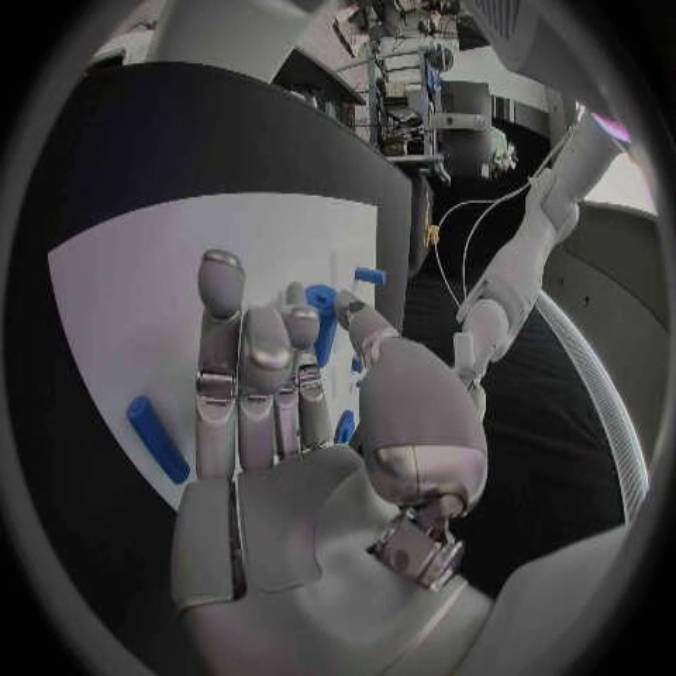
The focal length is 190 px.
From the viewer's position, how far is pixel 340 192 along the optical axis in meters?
0.22

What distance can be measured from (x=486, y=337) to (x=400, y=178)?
0.41 m

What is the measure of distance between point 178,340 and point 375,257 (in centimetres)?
33.7

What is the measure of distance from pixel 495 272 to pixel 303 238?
347mm

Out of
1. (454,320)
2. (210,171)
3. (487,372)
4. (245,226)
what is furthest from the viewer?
(454,320)

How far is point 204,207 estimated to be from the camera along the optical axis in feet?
0.31

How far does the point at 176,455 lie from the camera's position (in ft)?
0.28

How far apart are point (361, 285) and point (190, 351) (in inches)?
10.27

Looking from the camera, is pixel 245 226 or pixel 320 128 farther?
pixel 320 128

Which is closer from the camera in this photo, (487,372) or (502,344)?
(502,344)

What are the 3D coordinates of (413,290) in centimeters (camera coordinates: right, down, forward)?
(109.1, -50.8, 239.3)

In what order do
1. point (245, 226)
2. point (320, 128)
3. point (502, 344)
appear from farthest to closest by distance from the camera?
point (502, 344) > point (320, 128) > point (245, 226)

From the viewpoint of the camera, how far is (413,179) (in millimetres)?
1124

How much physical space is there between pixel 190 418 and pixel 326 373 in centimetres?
17.7

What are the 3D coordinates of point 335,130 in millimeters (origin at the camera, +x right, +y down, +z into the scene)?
(5, -207, 182)

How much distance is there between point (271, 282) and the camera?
152 mm

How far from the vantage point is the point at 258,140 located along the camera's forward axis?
0.11 meters

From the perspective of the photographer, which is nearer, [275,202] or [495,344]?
[275,202]

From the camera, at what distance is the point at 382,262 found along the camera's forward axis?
0.40 metres

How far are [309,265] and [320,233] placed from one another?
0.03 m

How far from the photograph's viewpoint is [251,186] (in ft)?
0.39

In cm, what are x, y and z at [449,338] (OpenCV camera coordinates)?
(107.4, 0.6, 154.0)

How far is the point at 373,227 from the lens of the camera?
12.55 inches
